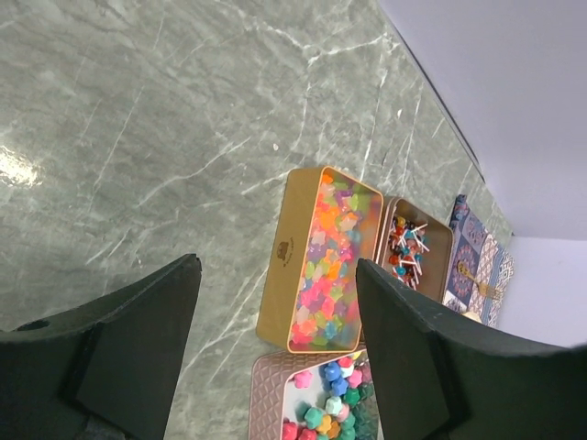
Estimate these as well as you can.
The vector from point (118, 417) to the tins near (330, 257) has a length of 35.6 cm.
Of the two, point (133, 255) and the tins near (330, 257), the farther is the tins near (330, 257).
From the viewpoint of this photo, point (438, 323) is 8.2 cm away.
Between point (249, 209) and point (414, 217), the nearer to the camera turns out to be point (249, 209).
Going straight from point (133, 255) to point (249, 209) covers 12.0 cm.
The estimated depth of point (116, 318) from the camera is 8.2 cm.
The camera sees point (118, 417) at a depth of 8.3 cm.
